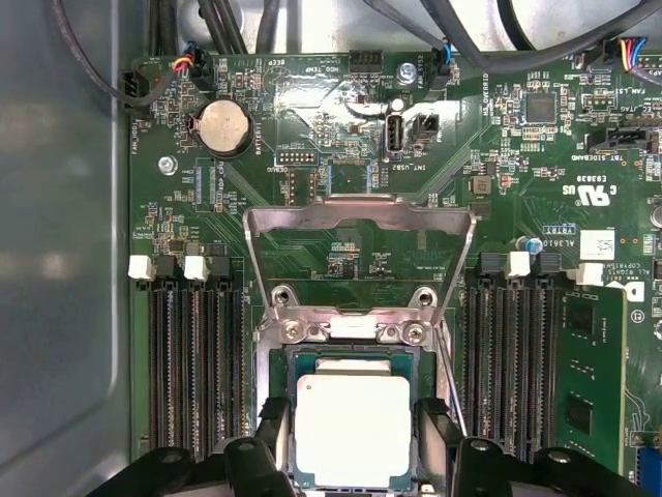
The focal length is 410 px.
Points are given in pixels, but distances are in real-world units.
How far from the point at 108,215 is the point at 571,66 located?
0.187 metres

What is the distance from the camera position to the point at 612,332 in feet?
0.423

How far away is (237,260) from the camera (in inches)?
6.41

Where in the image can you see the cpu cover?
(357,207)

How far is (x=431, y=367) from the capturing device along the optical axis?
0.522ft

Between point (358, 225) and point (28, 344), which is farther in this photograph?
point (358, 225)

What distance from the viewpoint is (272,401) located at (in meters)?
0.148

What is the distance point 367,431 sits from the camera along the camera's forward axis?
153mm

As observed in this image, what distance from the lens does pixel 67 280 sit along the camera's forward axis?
0.133 meters

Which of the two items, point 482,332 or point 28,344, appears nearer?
point 28,344

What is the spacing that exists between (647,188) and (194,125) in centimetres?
17.4

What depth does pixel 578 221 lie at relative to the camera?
157 millimetres

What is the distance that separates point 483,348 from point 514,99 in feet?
0.317

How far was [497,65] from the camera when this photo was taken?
0.144m

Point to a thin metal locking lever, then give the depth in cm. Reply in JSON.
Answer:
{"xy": [450, 382], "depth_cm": 15.8}

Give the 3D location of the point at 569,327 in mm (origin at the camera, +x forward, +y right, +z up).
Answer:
(147, 87, -27)

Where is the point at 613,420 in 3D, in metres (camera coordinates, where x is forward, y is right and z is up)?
(0.128, 0.090, -0.053)

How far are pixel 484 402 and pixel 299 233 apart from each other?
97 millimetres
